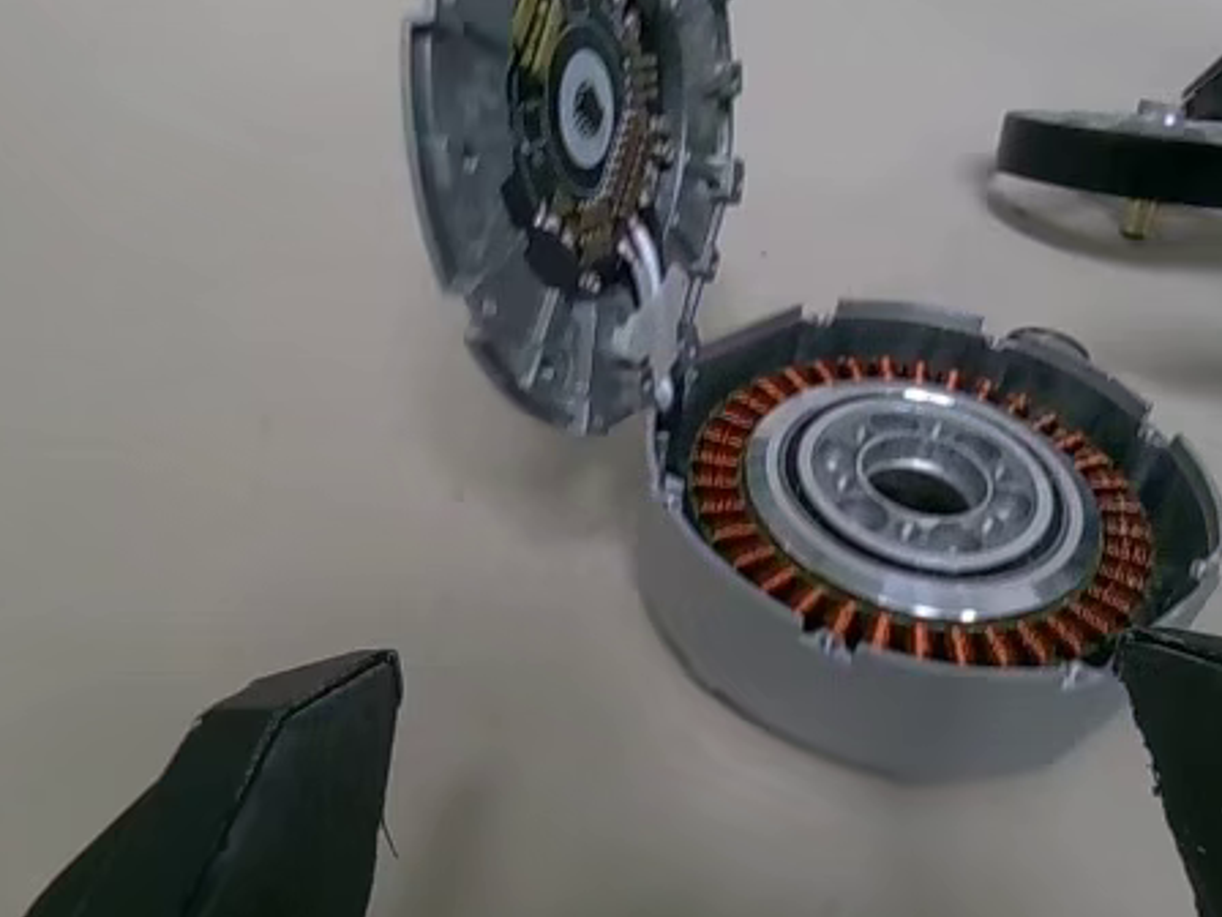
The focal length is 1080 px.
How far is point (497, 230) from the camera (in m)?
0.114
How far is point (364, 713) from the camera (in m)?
0.092
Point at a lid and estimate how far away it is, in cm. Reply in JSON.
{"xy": [574, 75], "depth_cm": 12.9}
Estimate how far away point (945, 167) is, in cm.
26.3
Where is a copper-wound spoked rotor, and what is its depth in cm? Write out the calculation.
Location: (915, 506)
Edge pixels: (691, 473), (1152, 548)
Apparent size = √((1152 − 691)² + (548 − 473)²) = 467 px
Real size ≈ 6.5 cm
Distance = focal length × real size ÷ apparent size = 1080 × 6.5 ÷ 467 = 15.0 cm
